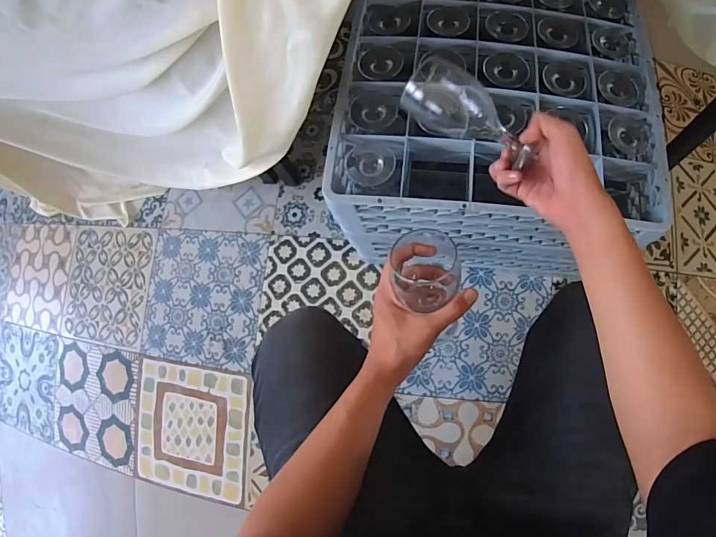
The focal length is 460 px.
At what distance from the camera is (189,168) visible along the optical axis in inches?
34.45

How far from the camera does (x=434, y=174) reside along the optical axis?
0.759 metres

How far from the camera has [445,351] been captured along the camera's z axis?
0.879 meters

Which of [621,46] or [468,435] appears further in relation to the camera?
[468,435]

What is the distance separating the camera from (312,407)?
0.512m

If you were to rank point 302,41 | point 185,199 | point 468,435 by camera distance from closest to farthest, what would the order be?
point 302,41 < point 468,435 < point 185,199

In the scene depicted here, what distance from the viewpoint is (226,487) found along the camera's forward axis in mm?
895

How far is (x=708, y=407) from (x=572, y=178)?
25.5cm

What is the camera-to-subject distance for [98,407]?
3.200 ft

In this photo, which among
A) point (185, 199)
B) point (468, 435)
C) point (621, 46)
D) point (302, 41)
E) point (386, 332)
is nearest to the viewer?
point (302, 41)

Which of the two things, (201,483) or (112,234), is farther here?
(112,234)

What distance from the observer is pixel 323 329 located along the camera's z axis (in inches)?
21.80

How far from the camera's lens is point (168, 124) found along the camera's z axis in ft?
2.429

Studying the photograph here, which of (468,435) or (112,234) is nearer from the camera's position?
(468,435)

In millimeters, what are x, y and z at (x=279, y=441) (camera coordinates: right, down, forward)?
(-100, 208, 523)

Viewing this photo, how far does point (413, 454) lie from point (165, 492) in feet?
2.313

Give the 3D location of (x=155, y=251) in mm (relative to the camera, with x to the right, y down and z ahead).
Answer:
(-495, -46, 1033)

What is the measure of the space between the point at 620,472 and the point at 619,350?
17.3cm

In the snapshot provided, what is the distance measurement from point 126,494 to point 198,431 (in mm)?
297

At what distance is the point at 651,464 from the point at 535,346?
279mm

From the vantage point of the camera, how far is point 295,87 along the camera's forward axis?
19.32 inches

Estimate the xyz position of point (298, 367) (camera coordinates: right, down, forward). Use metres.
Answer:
(-0.074, 0.120, 0.548)

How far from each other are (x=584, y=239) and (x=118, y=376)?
103.6 centimetres
